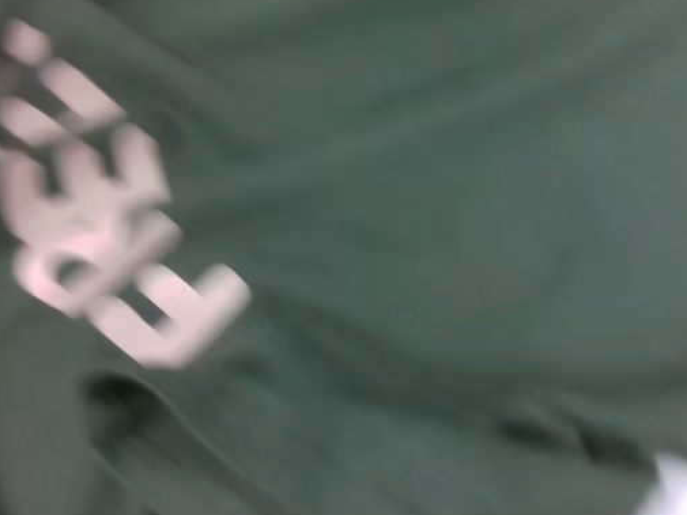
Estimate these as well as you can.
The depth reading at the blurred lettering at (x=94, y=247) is 294 millimeters.
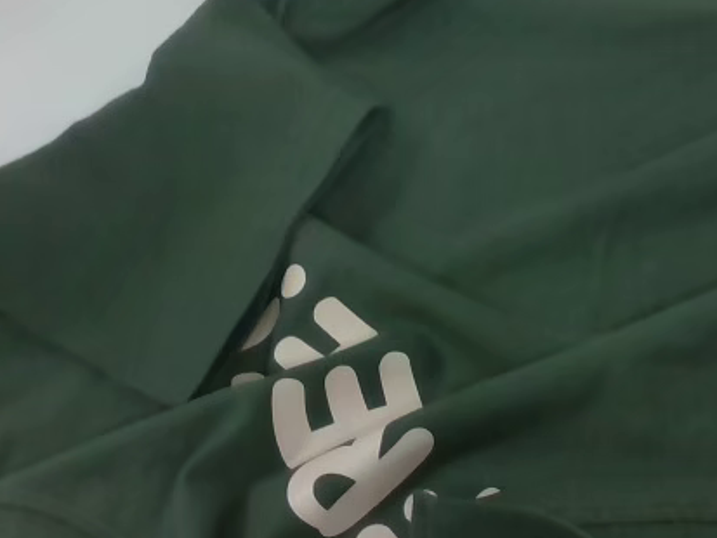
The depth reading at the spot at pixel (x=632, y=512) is 332 millimeters.
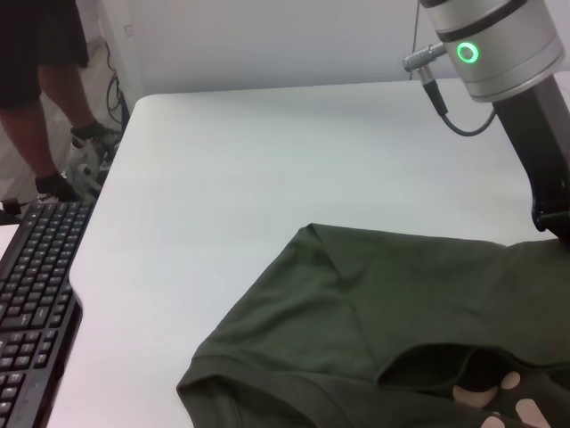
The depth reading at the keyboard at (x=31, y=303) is 696 millimeters.
